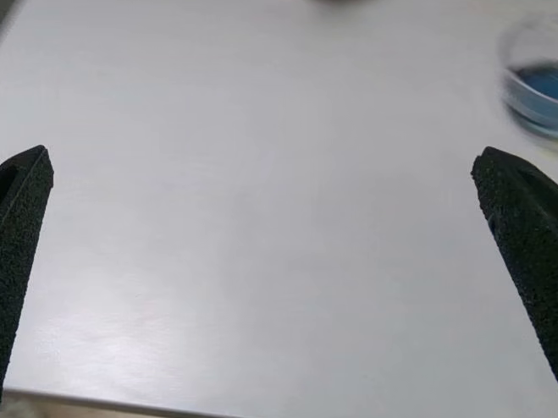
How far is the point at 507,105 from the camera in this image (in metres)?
0.400

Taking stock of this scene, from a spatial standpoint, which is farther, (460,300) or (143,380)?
(460,300)

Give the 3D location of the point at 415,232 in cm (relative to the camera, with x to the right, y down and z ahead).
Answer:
(8.1, 1.4, 34.4)

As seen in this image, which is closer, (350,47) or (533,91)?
(533,91)

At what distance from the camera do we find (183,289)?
323mm

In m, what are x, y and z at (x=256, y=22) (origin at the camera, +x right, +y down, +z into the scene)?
(-0.019, -0.157, 0.452)

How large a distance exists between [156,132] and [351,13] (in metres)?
0.196

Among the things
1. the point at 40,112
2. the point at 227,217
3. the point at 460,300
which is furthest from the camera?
the point at 40,112

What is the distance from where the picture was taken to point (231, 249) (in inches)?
13.30

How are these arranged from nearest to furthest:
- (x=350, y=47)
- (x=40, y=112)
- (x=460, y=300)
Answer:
1. (x=460, y=300)
2. (x=40, y=112)
3. (x=350, y=47)

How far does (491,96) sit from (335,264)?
179 mm

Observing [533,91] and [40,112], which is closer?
[533,91]

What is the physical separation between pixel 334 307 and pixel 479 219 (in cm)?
10.7

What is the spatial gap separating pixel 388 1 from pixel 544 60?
0.424 ft

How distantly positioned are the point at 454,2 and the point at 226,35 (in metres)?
0.190

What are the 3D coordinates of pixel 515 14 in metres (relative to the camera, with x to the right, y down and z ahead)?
(0.188, -0.156, 0.451)

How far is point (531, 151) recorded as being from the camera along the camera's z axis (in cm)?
37.7

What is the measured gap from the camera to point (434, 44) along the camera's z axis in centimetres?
43.5

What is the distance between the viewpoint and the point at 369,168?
37.0cm

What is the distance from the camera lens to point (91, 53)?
17.16 inches

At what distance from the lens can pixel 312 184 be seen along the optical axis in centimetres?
36.4

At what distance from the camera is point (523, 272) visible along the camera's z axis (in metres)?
0.110

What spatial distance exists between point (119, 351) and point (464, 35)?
348 mm
